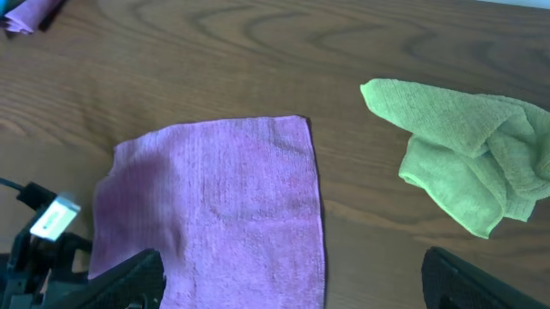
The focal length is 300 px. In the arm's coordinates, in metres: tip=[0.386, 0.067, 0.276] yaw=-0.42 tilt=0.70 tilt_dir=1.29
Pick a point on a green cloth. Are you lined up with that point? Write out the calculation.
Green cloth: pixel (492, 160)
Spot straight below the gripper: (316, 248)
Gap right in the image ≈ 0.208 m
Gap up in the image ≈ 0.101 m
Image right, in the arm's axes = (cos(yaw), sin(yaw)) = (cos(-0.42), sin(-0.42)) = (0.913, -0.408)
Image up, in the arm's axes = (-sin(yaw), cos(yaw)) = (0.408, 0.913)
Move = gap right × image right + gap up × image up = 0.208 × (0.913, -0.408) + 0.101 × (0.408, 0.913) = (0.231, 0.007) m
Target = tip + move = (0.386, 0.067) + (0.231, 0.007) = (0.617, 0.074) m
Length of the move = √(0.231² + 0.007²) = 0.231 m
Lined up (within 0.02 m)? 0.231 ≥ 0.02, so no
